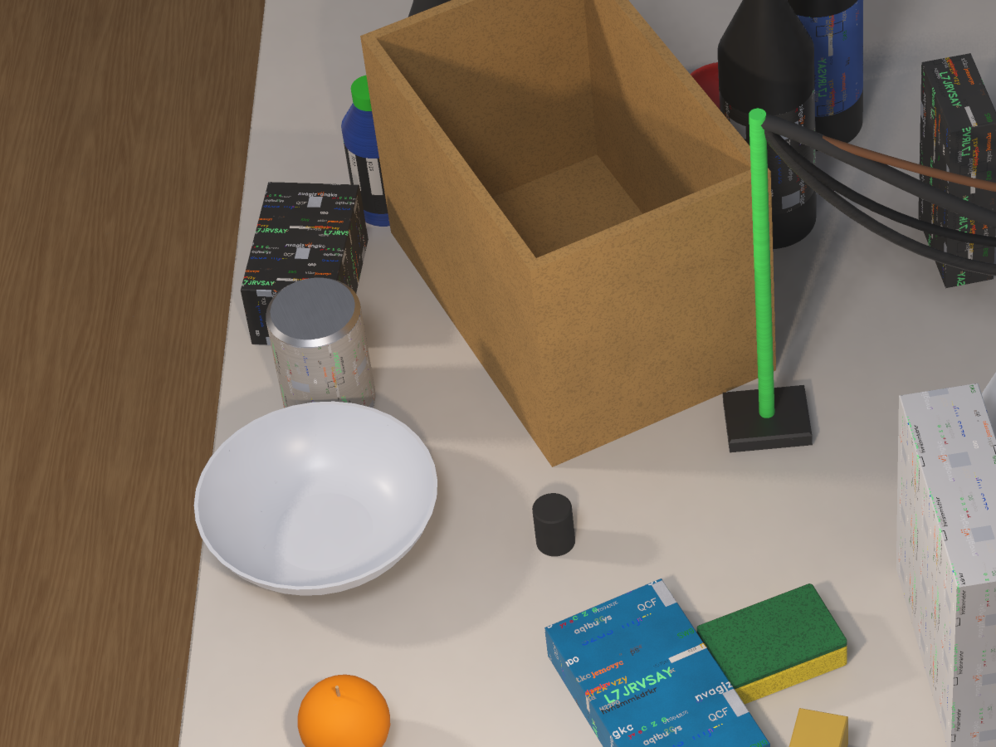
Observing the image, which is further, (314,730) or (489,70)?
(489,70)

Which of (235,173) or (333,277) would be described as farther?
(235,173)

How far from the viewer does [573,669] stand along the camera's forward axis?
88.05 inches

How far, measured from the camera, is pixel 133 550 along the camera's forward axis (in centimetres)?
331.6

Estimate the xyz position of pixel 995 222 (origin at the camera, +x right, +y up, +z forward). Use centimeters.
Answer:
(36.3, 11.1, 226.4)

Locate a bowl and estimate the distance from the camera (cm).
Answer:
(316,497), 240.9 cm

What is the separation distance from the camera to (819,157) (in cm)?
262.1

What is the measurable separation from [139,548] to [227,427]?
874mm

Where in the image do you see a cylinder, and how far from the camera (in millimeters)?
[554,524], 2326 millimeters

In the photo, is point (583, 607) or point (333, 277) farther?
point (333, 277)

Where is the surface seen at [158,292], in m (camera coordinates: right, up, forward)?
(-0.391, 0.093, 3.574)

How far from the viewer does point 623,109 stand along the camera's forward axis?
253.0cm

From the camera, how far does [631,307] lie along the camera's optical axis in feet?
7.649

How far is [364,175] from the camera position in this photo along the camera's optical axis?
256.9 centimetres

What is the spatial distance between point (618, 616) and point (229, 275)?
1406 millimetres

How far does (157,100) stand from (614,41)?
1409mm

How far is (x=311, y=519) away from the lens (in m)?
2.395

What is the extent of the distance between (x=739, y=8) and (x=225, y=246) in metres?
1.314

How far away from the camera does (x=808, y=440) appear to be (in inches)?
94.52
